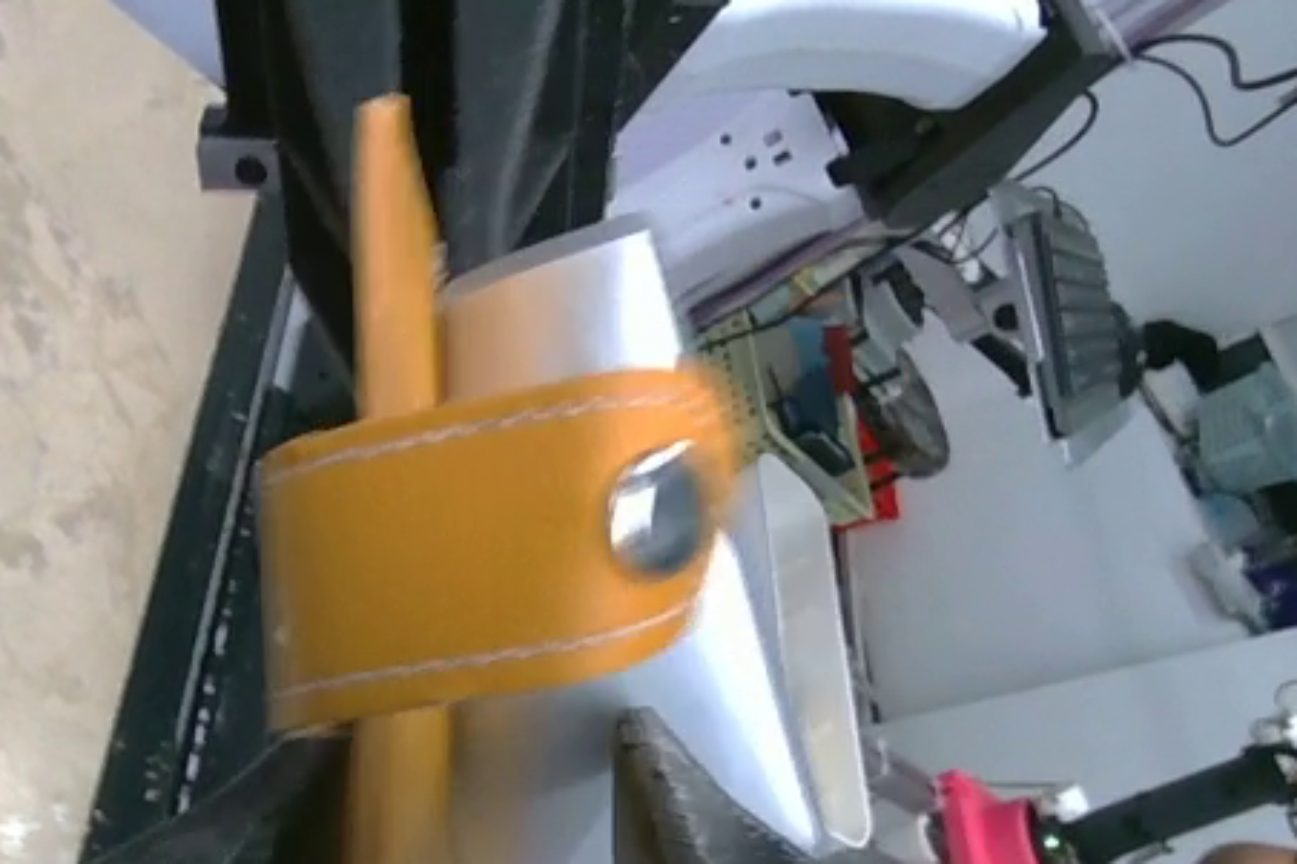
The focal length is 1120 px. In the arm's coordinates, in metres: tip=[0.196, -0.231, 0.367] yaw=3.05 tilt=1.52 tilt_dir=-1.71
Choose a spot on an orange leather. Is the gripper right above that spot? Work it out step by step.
Orange leather: at (437, 555)
Where the gripper would land: (489, 731)
Error right in the picture ~ -0.027 m
Error up in the picture ~ 0.003 m
Picture right, in the arm's axes = (cos(yaw), sin(yaw)) = (cos(3.05), sin(3.05)) = (-0.996, 0.091)
Picture up, in the arm's axes = (-sin(yaw), cos(yaw)) = (-0.091, -0.996)
Move = error right * picture right + error up * picture up = -0.027 * (-0.996, 0.091) + 0.003 * (-0.091, -0.996) = (0.027, -0.005) m
Goal = tip + move = (0.196, -0.231) + (0.027, -0.005) = (0.223, -0.236) m
Distance to move = sqrt(0.027**2 + (-0.005)**2) = 0.027 m
Lined up (within 0.02 m)? 0.027 >= 0.02, so no
